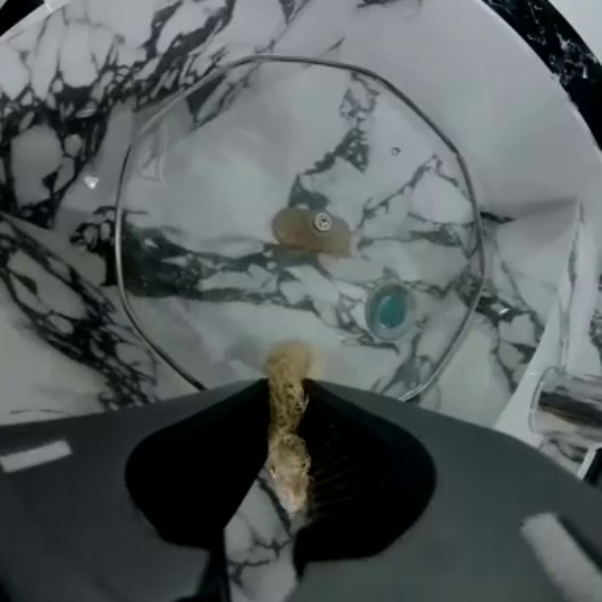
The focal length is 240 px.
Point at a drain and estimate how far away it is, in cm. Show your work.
Position in the image: (391, 303)
Opposite edges: (390, 284), (390, 339)
Size in the image = 339 - 284 = 55 px
Physical size ≈ 5.7 cm
Distance = focal length × physical size / size in the image = 240 × 5.7 / 55 = 24.9 cm
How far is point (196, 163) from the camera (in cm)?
20.9
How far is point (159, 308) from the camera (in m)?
0.192
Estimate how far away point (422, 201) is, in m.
0.252
